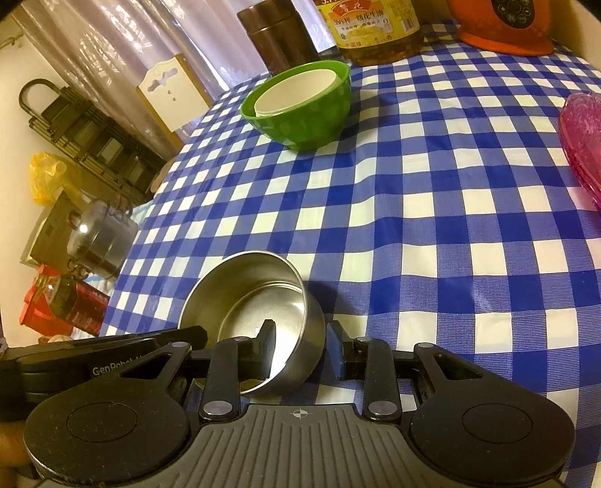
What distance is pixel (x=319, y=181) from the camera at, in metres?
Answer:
0.300 metres
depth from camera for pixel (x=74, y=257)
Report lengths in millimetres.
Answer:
763 millimetres
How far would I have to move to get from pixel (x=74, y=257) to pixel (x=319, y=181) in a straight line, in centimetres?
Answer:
95.1 centimetres
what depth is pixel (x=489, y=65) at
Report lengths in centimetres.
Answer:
27.9 centimetres
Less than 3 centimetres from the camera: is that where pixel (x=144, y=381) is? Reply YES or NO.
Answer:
NO
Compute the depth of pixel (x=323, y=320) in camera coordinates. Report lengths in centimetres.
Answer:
18.1 centimetres
